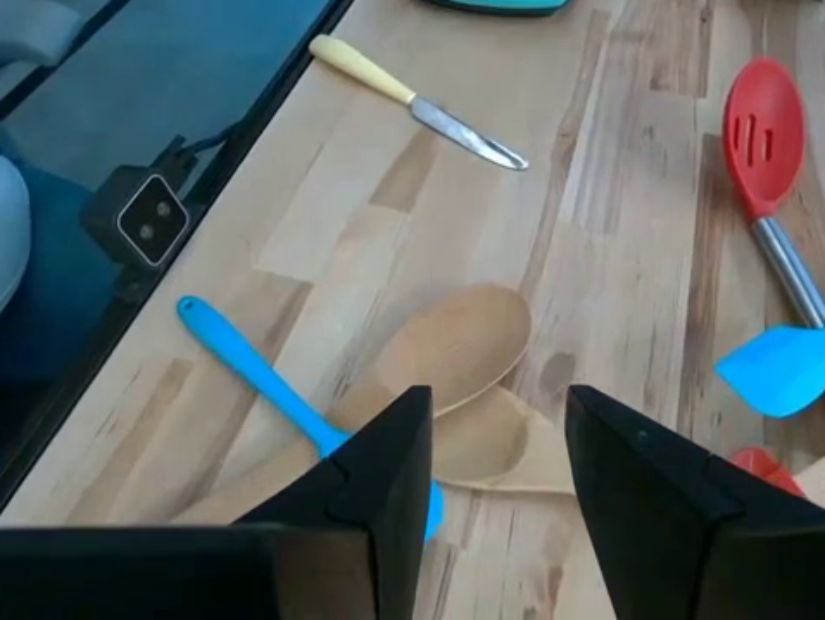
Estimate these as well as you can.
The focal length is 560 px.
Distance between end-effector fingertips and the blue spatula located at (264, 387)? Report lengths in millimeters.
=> 218 mm
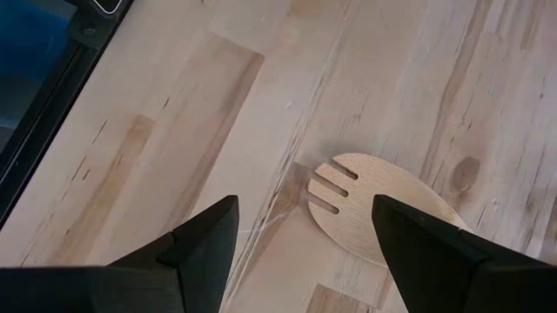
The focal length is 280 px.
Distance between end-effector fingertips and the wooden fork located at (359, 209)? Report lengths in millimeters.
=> 82 mm
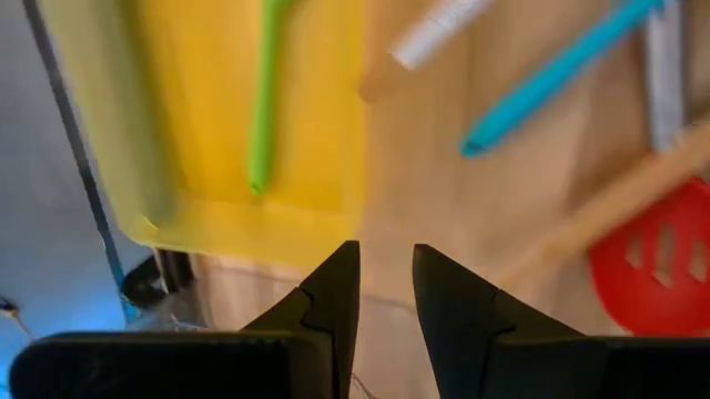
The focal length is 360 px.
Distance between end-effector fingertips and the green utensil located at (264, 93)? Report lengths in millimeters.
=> 195 mm
